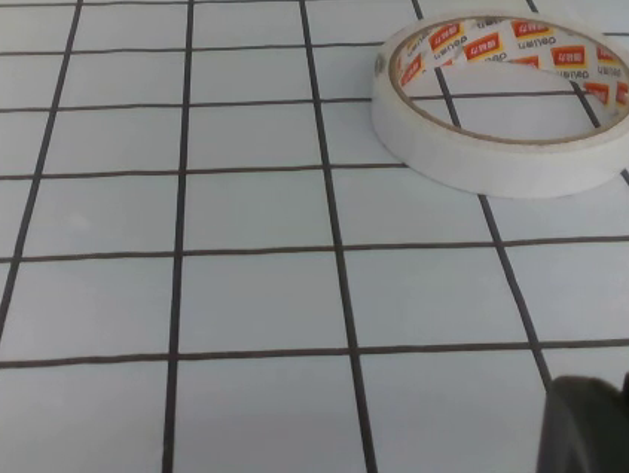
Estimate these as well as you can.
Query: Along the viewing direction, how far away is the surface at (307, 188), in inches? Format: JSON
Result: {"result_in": 12.1}
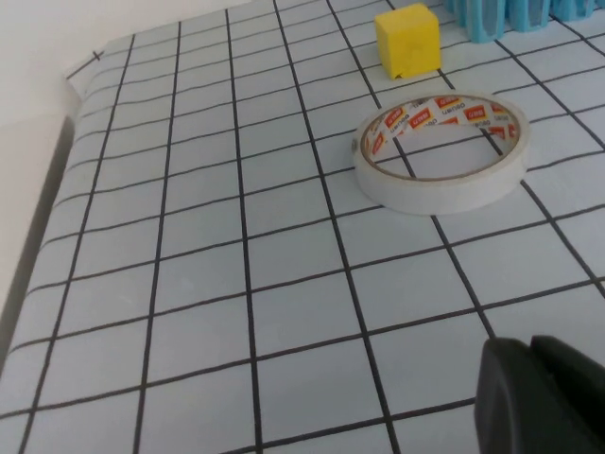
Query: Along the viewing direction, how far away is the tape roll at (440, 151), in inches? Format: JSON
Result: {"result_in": 13.5}
